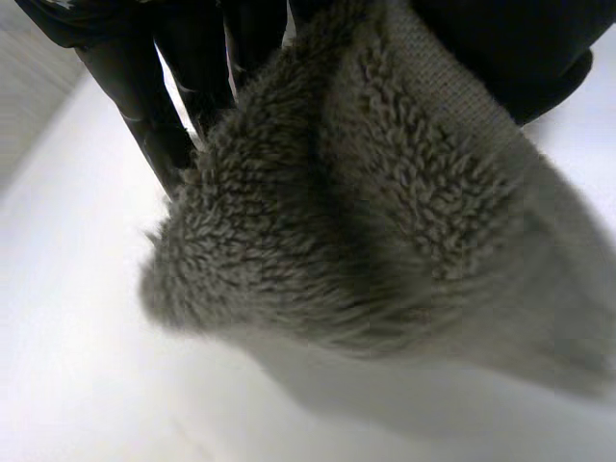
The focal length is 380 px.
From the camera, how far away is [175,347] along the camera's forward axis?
348 mm

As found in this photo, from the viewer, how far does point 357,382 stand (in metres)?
0.290

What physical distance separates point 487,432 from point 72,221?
49.7 centimetres

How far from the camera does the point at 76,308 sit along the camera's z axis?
15.94 inches

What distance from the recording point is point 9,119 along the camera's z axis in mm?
562

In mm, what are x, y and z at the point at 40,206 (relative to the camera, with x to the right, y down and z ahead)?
(-369, -38, 515)

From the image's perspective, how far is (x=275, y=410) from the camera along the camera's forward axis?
0.976ft

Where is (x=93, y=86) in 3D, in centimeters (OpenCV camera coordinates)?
(-34.6, -23.9, 60.3)

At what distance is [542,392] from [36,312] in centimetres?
49.7

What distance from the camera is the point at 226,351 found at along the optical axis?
0.331 m

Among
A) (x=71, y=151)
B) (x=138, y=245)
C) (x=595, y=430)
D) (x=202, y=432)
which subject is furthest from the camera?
(x=71, y=151)

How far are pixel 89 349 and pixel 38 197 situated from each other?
0.278 metres

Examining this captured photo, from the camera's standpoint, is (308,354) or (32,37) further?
(32,37)

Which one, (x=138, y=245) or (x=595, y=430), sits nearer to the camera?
(x=595, y=430)

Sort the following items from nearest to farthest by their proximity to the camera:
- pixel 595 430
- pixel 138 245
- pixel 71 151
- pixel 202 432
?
pixel 595 430 < pixel 202 432 < pixel 138 245 < pixel 71 151

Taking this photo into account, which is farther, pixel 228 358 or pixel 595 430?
pixel 228 358

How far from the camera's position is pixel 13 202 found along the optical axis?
547mm

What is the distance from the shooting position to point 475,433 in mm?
254

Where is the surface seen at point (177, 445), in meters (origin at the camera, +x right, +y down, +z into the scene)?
(-0.108, 0.173, 0.308)

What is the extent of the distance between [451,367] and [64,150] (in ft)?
1.918

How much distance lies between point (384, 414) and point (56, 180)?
0.526 meters

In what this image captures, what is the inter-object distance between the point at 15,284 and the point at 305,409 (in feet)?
1.320

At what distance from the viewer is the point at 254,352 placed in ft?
1.061
